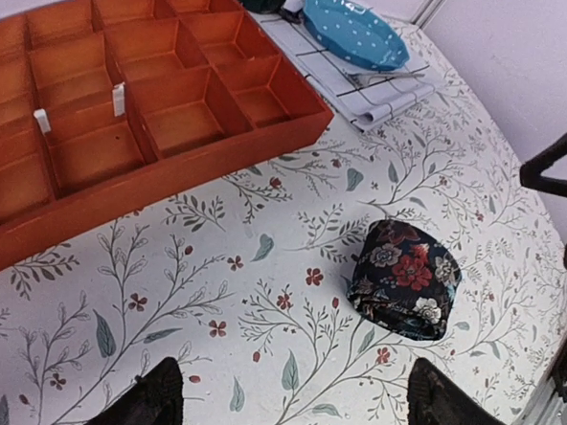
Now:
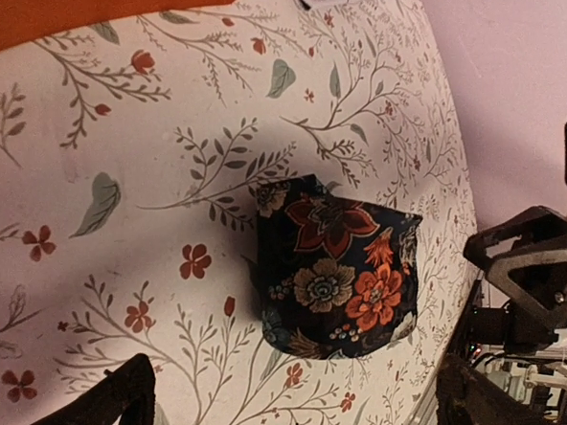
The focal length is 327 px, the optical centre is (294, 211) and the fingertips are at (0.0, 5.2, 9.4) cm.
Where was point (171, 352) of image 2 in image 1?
[301, 323]
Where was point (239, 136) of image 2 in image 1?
[333, 214]
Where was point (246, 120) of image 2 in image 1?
[335, 205]
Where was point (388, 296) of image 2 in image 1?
[419, 276]
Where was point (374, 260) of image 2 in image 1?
[414, 253]
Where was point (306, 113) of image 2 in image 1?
[374, 196]
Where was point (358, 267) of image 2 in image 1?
[404, 251]
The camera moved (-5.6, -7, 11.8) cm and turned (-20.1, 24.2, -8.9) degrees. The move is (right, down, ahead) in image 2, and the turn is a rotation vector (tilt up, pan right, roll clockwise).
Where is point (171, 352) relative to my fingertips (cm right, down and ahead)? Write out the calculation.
In image 1: (301, 323)
Lens distortion: noticeable, but triangulation still works here
Corrected for the turn = (301, 323) rotated by (20.1, -24.2, 8.9) degrees = (149, 196)
Parallax in y = 196 - 352 = -156 px
Pixels from centre = 196 - 211 = -15 px
Depth = (focal length · move down - pixels from centre · move ahead) / parallax = (327 · (-7) - (-15) · 11.8) / (-156) = (-2289 - (-177)) / (-156) = -2112 / (-156) = 13.5 cm
Right of the camera ≈ -5.7 cm
Down from the camera ≈ 6.5 cm
From the fingertips = (right, down, depth) - fingertips = (-5.7, 6.5, 13.5) - (0.0, 5.2, 9.4) = (-5.7, 1.3, 4.1) cm
Would closing now pinch that exact spot? no
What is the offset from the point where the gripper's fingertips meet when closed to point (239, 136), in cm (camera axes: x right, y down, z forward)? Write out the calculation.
In image 1: (333, 214)
Lens distortion: small
Corrected for the turn = (333, 214) rotated by (20.1, -24.2, 8.9) degrees = (197, 86)
Parallax in y = 86 - 136 = -50 px
Pixels from centre = 86 - 211 = -125 px
Depth = (focal length · move down - pixels from centre · move ahead) / parallax = (327 · (-7) - (-125) · 11.8) / (-50) = (-2289 - (-1475)) / (-50) = -814 / (-50) = 16.3 cm
Right of the camera = (x - centre x) · depth / focal length = (239 - 294) · 16.3 / 327 = -2.7 cm
Down from the camera = (y - centre y) · depth / focal length = (136 - 211) · 16.3 / 327 = -3.7 cm
From the fingertips = (right, down, depth) - fingertips = (-2.7, -3.7, 16.3) - (0.0, 5.2, 9.4) = (-2.7, -8.9, 6.9) cm
Would closing now pinch that exact spot? no
